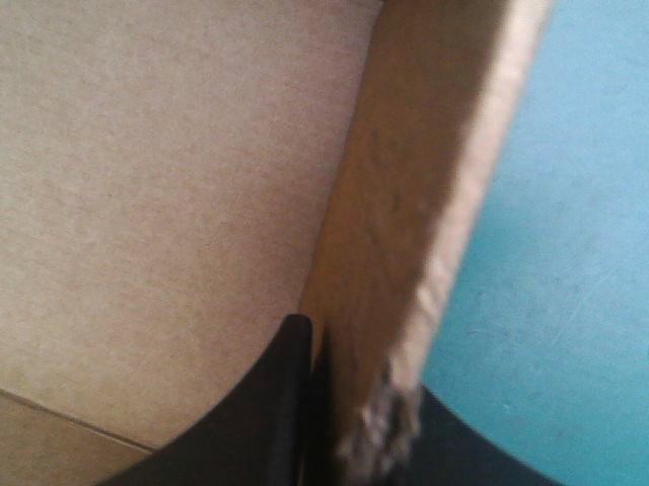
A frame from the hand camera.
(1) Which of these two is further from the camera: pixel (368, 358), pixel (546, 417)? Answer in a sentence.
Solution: When pixel (368, 358) and pixel (546, 417) are compared by camera distance, the farther is pixel (546, 417).
